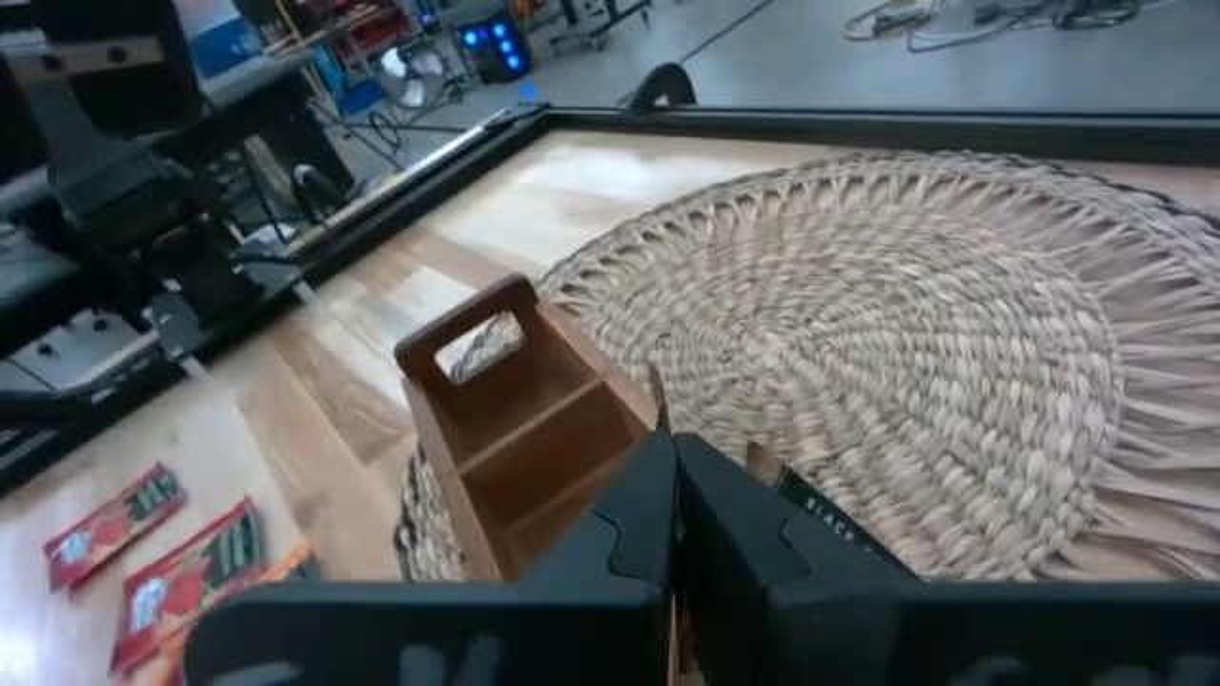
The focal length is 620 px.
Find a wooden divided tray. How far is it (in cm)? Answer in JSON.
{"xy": [530, 427], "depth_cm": 22.7}
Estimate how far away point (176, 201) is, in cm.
47.4
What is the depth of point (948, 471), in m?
0.208
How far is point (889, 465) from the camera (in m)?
0.217
